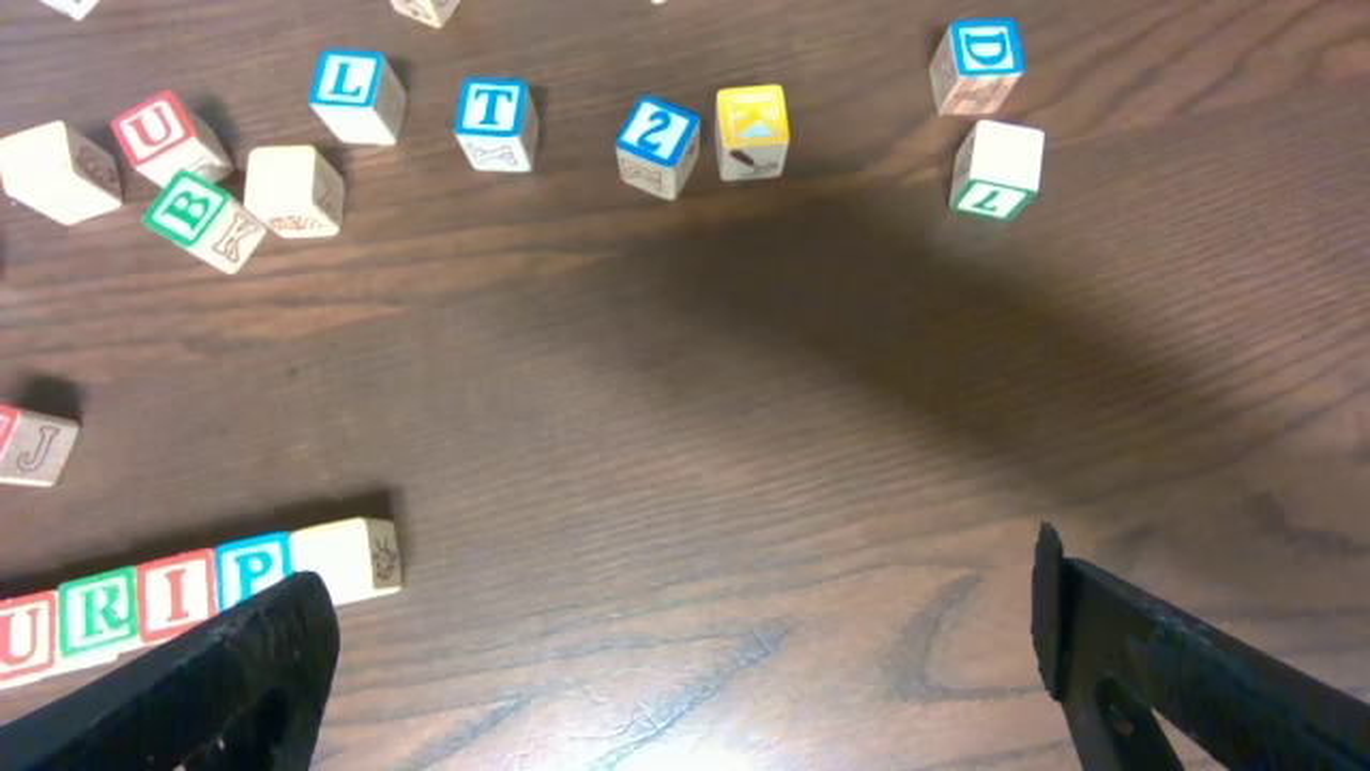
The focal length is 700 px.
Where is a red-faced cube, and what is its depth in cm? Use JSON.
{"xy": [168, 142], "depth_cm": 31.3}
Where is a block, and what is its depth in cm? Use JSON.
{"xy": [58, 174], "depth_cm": 31.1}
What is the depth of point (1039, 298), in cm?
32.1
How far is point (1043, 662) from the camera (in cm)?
9.2
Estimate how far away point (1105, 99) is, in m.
0.35
